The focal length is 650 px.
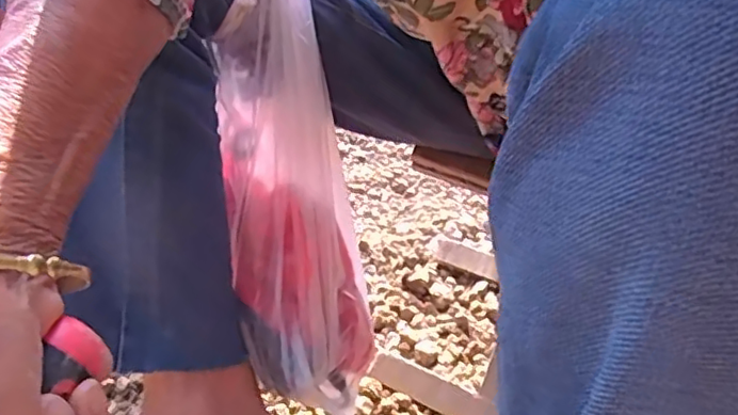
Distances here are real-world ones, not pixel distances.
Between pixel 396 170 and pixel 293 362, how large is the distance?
57.7 cm

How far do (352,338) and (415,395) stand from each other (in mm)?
178

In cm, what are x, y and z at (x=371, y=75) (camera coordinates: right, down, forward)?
(0.1, -9.1, 44.8)

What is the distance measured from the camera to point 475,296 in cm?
74.4

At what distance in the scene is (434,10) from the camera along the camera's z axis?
0.265 meters

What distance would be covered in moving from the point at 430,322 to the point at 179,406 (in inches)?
13.64

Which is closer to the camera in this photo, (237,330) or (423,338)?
(237,330)

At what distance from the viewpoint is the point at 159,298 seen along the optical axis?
390mm

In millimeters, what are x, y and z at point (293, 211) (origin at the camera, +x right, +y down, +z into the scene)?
(-50, 3, 424)

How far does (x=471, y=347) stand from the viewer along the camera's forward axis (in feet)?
2.223

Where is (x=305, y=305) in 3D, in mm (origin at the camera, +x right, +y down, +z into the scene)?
(-43, 65, 435)

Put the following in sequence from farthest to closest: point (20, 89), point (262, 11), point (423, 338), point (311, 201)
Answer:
point (423, 338) → point (311, 201) → point (262, 11) → point (20, 89)

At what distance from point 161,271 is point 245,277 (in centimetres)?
6.6

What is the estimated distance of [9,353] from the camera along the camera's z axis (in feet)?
0.564

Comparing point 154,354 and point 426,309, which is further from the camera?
point 426,309

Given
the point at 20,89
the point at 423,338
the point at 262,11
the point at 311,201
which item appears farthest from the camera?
the point at 423,338

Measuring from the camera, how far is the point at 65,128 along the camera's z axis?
223 mm

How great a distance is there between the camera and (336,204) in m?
0.433

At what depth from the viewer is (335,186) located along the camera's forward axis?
1.406 ft

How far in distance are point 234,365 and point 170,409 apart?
50 mm

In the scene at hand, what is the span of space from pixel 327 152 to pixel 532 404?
0.263 m

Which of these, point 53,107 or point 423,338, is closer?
point 53,107

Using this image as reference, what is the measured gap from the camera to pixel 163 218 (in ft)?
1.230
